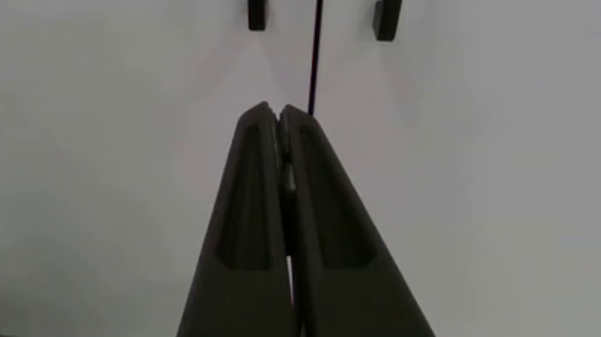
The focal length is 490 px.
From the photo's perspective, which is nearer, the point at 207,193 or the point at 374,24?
the point at 374,24

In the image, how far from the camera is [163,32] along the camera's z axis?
315mm

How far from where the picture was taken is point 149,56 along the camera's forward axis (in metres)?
0.33

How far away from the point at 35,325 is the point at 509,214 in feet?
1.88

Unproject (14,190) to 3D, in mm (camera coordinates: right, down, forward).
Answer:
(-266, 21, 431)

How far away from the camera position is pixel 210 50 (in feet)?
1.07

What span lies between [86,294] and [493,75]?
18.97 inches

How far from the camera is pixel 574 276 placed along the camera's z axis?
19.38 inches

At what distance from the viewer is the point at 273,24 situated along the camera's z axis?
0.31 meters

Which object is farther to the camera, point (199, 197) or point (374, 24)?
point (199, 197)

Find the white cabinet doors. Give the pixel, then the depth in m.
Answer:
(65, 42), 0.319 m

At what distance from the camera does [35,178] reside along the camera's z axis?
41.9 centimetres

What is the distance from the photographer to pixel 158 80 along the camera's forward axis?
343mm

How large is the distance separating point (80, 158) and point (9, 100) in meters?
0.07

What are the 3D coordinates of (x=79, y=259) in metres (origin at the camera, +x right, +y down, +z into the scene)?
(-0.235, 0.098, 0.507)

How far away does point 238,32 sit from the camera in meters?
0.32

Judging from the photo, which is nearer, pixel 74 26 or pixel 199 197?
pixel 74 26
